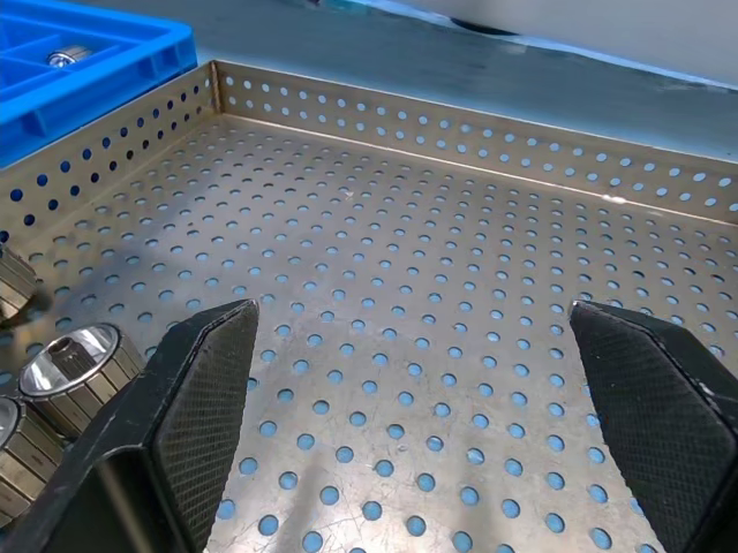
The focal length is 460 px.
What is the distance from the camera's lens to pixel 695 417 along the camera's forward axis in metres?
0.064

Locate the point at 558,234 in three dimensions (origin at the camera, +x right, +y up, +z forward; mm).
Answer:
(112, 26, 266)

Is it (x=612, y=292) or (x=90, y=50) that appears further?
(x=90, y=50)

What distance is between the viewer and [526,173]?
1.023 ft

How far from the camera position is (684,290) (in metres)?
0.237

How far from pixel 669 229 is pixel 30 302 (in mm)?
348

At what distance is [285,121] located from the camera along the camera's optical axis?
1.113ft

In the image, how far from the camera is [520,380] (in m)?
0.189

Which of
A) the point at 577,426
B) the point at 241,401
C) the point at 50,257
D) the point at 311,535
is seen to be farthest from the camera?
the point at 50,257

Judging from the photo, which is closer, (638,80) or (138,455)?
(138,455)

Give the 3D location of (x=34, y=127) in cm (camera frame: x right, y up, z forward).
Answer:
(-16.8, 7.7, 22.5)

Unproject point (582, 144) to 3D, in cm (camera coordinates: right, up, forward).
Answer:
(14.3, 8.9, 29.9)

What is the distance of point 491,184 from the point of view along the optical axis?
0.304 m

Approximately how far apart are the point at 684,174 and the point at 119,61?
14.11 inches

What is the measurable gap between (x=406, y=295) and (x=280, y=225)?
84mm

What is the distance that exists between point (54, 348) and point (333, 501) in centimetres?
10.5

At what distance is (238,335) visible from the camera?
9.0 centimetres

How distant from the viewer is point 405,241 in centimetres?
25.0

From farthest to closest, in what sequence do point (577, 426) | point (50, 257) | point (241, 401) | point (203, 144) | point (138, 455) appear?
1. point (203, 144)
2. point (50, 257)
3. point (577, 426)
4. point (241, 401)
5. point (138, 455)

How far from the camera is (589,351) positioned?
0.316ft

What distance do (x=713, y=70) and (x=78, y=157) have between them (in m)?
0.605

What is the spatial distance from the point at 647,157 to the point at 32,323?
0.354 m

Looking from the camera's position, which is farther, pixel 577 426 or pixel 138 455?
pixel 577 426
